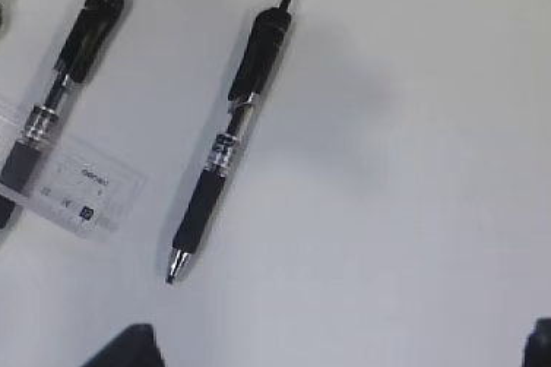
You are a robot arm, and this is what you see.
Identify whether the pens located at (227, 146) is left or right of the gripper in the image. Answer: left
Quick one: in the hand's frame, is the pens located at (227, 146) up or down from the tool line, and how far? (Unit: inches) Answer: down: 1.8 in
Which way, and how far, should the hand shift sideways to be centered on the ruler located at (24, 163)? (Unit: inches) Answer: left: 5.4 in
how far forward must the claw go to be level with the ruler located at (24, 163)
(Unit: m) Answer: 0.202 m
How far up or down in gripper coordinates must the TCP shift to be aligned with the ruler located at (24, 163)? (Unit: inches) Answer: down: 1.9 in
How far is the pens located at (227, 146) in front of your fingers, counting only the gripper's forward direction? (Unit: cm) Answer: 21.2 cm
